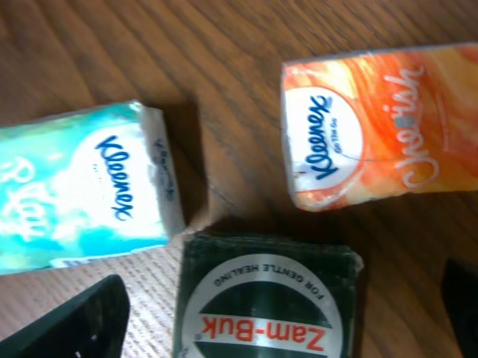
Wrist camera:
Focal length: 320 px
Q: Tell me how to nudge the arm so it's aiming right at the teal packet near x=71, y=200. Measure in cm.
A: Left 6.9 centimetres / up 1.9 centimetres.
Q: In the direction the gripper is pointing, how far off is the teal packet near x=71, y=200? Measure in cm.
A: 2.3 centimetres.
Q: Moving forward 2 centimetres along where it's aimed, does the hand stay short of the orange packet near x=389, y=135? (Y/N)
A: Y.
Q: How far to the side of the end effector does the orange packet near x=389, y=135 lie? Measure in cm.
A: Right 3.9 centimetres.
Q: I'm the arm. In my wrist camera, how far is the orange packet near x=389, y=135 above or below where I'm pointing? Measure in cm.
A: Up 3.9 centimetres.
